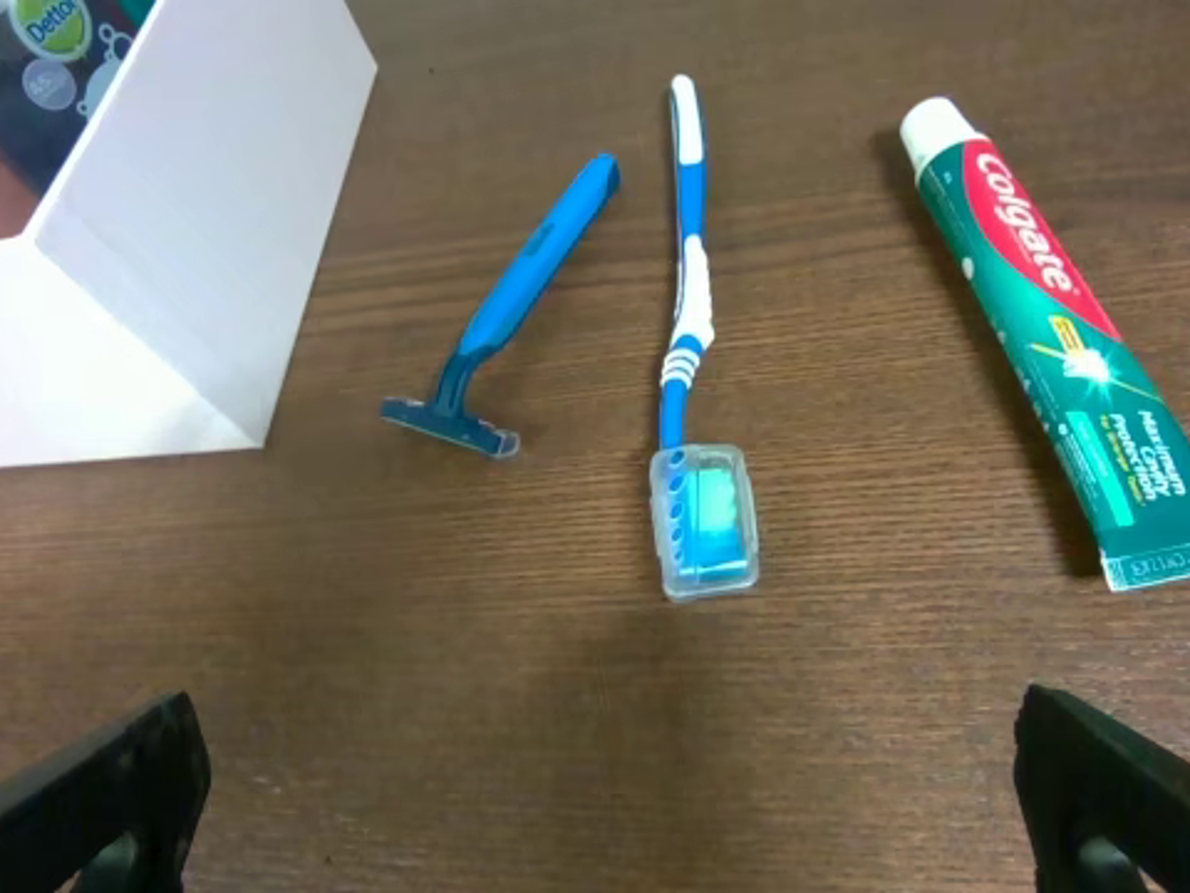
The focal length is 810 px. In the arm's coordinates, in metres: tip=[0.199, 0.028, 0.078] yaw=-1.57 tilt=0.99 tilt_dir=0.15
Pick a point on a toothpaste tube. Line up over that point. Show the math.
Toothpaste tube: pixel (1173, 534)
Where the gripper would land: (687, 825)
Gap right in the picture ≈ 0.107 m
Gap up in the picture ≈ 0.052 m
Picture right, in the arm's axes = (cos(yaw), sin(yaw)) = (cos(-1.57), sin(-1.57)) = (0.001, -1.000)
Picture up, in the arm's axes = (-sin(yaw), cos(yaw)) = (1.000, 0.001)
Move = gap right × picture right + gap up × picture up = 0.107 × (0.001, -1.000) + 0.052 × (1.000, 0.001) = (0.052, -0.107) m
New position = tip + move = (0.199, 0.028) + (0.052, -0.107) = (0.251, -0.079) m
Distance to move = √(0.052² + (-0.107)²) = 0.119 m
Lined up to begin with (within 0.02 m)? 0.119 ≥ 0.02, so no
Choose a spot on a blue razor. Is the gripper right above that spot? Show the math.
Blue razor: pixel (440, 417)
Where the gripper would land: (687, 825)
Gap right in the picture ≈ -0.063 m
Gap up in the picture ≈ 0.107 m
Picture right, in the arm's axes = (cos(yaw), sin(yaw)) = (cos(-1.57), sin(-1.57)) = (0.001, -1.000)
Picture up, in the arm's axes = (-sin(yaw), cos(yaw)) = (1.000, 0.001)
Move = gap right × picture right + gap up × picture up = -0.063 × (0.001, -1.000) + 0.107 × (1.000, 0.001) = (0.107, 0.063) m
New position = tip + move = (0.199, 0.028) + (0.107, 0.063) = (0.306, 0.091) m
Distance to move = √(0.107² + 0.063²) = 0.124 m
Lined up (within 0.02 m)? 0.124 ≥ 0.02, so no
